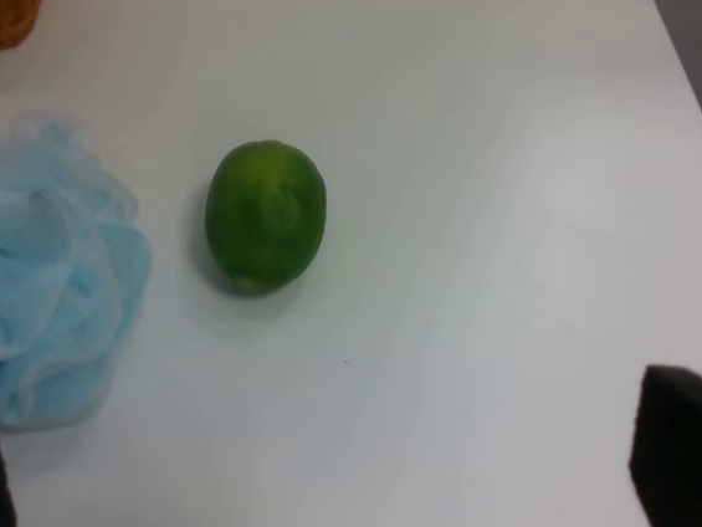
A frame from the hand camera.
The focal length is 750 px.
Prompt: Is the green fruit more distant from the camera than 20 cm? (yes/no)
Response: yes

Prompt: Distance of the surface at (292, 139) from camera < 74 cm? (yes/no)
Response: yes

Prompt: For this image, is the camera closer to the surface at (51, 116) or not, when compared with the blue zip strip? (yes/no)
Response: no blue zip strip in view

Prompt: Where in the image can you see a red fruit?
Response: no red fruit visible

Prompt: is the camera less than 23 cm away from the surface at (229, 269)
(yes/no)
Response: no

